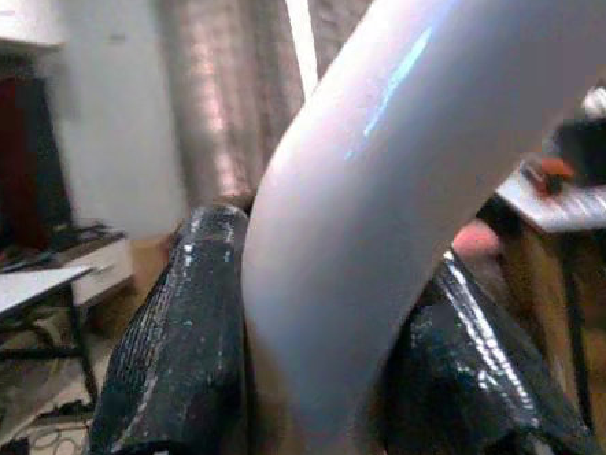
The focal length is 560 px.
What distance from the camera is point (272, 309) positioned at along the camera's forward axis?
0.065 metres

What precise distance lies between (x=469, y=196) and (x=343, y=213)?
1.4 centimetres

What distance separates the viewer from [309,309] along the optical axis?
63mm

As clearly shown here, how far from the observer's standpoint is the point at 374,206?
6.0 cm

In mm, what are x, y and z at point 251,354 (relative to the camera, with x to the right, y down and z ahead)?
(-6, 15, 67)

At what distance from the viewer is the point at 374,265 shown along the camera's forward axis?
6.2 centimetres

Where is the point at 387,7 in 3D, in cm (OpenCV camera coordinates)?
(1.0, -2.5, 6.3)

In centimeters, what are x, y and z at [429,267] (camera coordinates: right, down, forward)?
(1.4, 0.4, 6.4)

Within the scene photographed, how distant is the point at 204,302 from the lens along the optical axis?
0.208 feet

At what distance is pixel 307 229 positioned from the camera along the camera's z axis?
62mm

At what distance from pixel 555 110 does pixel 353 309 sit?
0.032m

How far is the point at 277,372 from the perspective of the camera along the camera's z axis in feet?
0.218

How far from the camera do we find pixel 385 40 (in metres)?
0.061

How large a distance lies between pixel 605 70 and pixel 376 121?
0.098 ft

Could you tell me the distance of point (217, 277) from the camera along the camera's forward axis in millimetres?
67
